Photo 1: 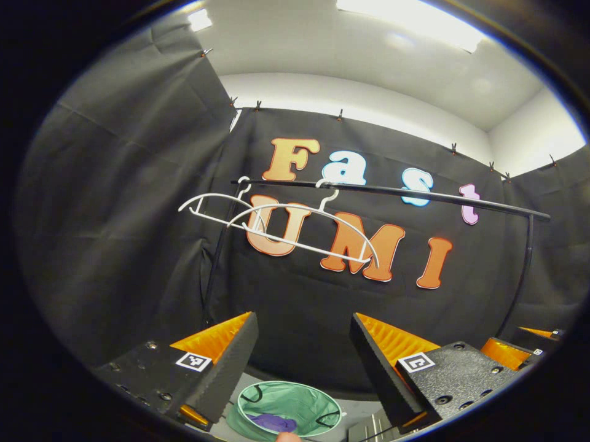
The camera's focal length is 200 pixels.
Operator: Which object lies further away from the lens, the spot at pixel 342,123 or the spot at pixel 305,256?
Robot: spot at pixel 342,123
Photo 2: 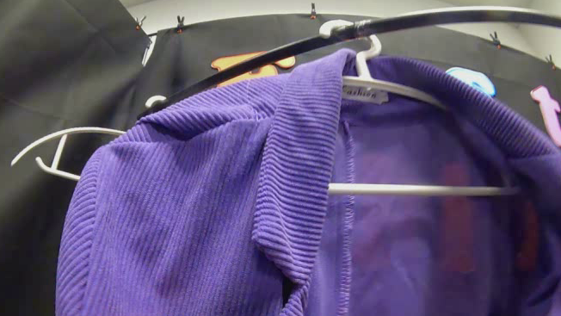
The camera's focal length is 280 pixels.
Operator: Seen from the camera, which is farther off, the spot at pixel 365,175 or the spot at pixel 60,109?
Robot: spot at pixel 60,109
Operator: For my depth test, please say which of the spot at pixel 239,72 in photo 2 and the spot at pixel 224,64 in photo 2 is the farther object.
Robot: spot at pixel 224,64 in photo 2
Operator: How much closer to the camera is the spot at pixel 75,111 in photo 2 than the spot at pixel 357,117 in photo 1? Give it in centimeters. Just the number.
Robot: 36.5
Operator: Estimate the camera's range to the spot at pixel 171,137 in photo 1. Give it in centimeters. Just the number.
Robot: 61.4
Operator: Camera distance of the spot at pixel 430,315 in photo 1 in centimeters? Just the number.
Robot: 60.6
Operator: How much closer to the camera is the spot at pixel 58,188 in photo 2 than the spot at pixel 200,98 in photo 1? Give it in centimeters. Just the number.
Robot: 16.3
